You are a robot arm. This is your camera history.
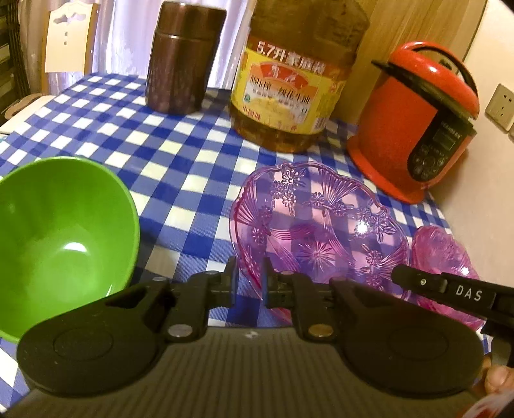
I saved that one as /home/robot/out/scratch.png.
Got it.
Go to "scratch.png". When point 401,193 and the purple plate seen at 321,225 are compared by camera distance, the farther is point 401,193.
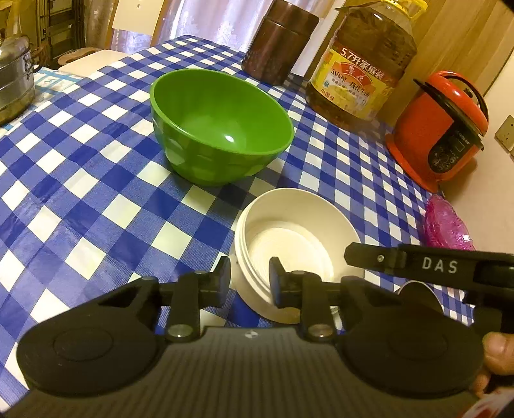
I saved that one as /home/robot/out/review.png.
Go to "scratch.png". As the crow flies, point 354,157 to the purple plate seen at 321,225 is 250 mm.
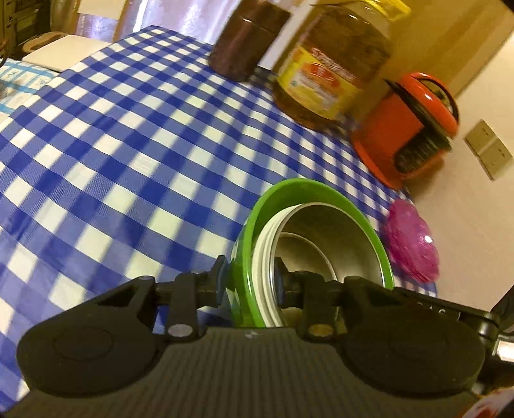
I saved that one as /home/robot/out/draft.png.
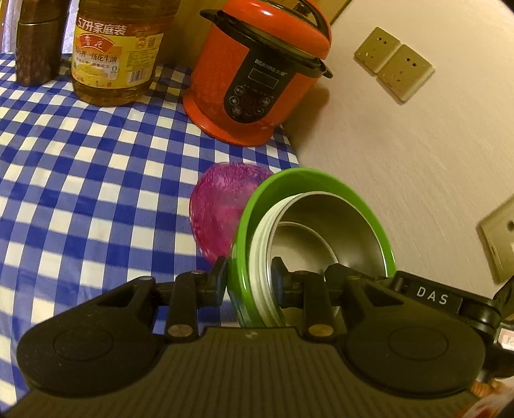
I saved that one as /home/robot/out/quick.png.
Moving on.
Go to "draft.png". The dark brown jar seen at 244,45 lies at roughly 414 mm from the camera.
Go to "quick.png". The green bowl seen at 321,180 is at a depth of 185 mm.
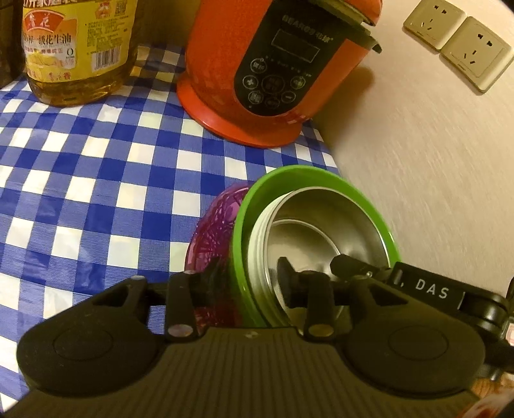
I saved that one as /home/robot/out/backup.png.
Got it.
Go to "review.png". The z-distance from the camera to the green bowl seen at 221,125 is 289 mm.
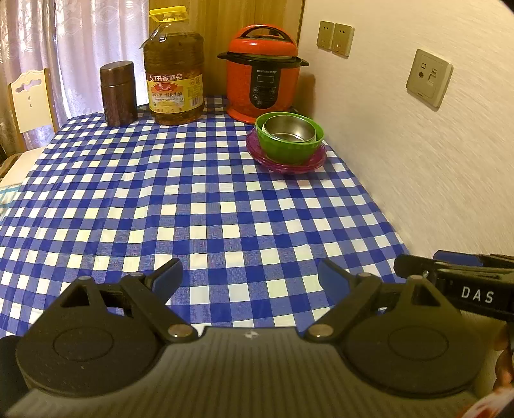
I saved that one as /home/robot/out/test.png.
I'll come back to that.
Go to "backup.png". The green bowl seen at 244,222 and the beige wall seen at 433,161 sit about 253 mm from each other.
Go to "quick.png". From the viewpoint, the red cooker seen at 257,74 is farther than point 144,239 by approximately 47 mm.
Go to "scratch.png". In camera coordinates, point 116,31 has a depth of 974 mm.
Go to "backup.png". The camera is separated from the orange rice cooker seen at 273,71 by 207 mm.
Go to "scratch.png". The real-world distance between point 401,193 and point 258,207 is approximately 319 mm.
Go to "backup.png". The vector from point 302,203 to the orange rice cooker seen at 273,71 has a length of 133 mm.
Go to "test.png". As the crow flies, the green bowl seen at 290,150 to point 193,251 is 257 mm.
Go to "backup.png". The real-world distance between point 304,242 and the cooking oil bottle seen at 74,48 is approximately 304 mm.
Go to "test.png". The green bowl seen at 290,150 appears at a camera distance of 449 mm.
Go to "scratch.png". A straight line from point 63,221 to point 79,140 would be 170 mm long.
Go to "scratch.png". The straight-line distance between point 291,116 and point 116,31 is 1395 mm.
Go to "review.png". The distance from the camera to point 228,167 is 203 mm.
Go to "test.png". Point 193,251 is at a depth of 362 mm.
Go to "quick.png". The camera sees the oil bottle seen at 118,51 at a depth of 263 mm.
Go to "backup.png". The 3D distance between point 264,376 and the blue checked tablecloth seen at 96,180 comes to 228 mm.
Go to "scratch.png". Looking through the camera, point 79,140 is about 274 mm away.
